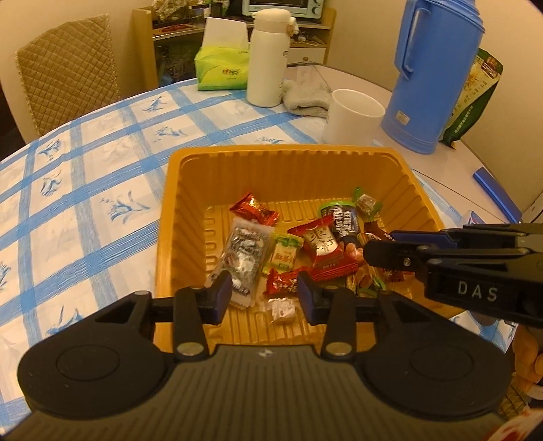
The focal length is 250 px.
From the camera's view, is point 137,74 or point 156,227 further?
point 137,74

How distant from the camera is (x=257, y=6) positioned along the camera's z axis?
2.736 feet

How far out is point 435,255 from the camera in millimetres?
114

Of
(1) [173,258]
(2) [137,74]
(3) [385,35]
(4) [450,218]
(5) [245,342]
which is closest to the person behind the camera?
(1) [173,258]

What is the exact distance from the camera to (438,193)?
0.349 meters

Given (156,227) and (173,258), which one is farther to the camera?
(156,227)

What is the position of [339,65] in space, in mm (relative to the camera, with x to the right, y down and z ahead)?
(390, -781, 1122)

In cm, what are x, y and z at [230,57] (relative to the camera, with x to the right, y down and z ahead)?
(-6.9, -31.7, 43.6)

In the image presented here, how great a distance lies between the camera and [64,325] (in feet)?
0.594

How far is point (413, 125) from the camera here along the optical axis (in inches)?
15.38

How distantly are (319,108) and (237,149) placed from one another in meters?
0.253

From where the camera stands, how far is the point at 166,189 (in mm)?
218

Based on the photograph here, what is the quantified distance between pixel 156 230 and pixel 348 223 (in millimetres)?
212

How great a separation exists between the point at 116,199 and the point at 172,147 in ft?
0.389

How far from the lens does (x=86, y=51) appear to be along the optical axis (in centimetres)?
66.0

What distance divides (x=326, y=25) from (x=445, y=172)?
1092mm

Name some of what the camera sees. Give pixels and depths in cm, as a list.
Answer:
- table [85,163]: 32.3 cm
- tray [288,163]: 27.4 cm

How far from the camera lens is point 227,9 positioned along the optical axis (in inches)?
34.18
